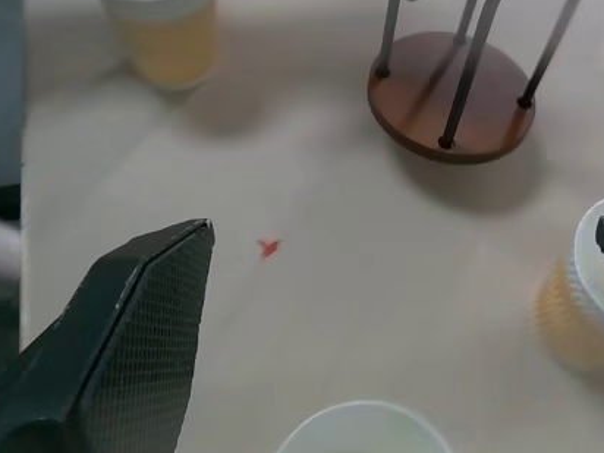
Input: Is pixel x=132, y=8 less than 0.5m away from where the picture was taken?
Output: Yes
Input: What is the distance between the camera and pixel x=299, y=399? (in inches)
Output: 11.9in
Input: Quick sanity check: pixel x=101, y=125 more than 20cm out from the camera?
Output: Yes
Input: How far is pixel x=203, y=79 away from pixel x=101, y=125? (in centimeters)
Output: 7.1cm
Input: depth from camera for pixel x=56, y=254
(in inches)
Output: 13.2in
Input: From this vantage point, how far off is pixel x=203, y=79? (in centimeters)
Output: 39.1cm
